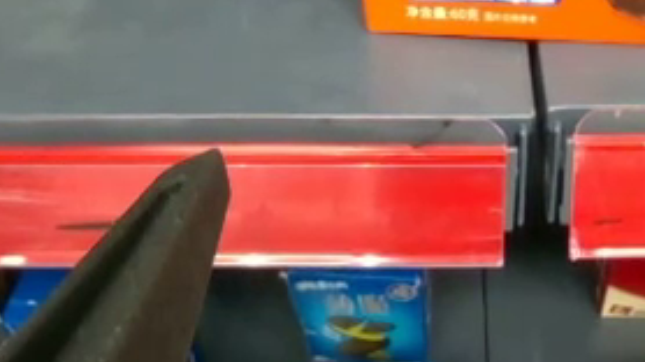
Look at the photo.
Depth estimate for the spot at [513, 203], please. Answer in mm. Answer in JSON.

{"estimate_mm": 231}

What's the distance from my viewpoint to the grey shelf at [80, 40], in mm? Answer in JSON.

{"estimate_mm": 278}

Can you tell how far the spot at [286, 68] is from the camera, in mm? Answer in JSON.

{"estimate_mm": 254}

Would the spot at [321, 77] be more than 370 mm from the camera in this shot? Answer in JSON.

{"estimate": false}

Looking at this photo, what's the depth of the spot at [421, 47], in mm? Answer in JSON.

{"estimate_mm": 251}

